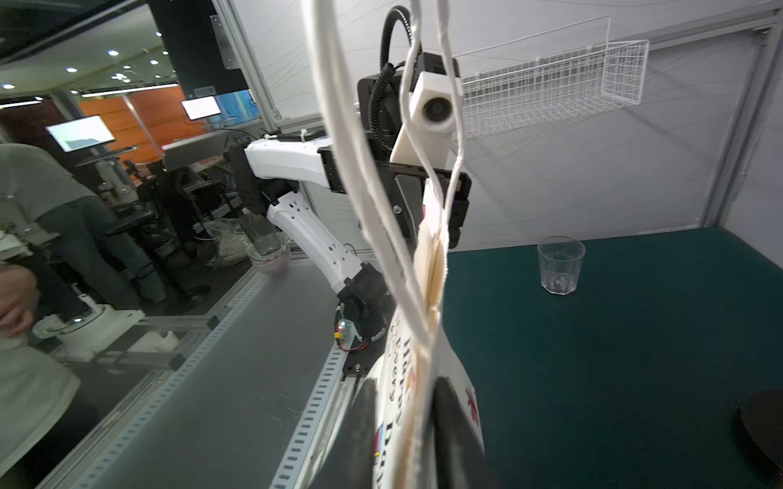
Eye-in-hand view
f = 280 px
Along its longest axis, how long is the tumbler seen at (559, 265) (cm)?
11.5 centimetres.
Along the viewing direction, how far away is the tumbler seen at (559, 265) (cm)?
54.7 centimetres.
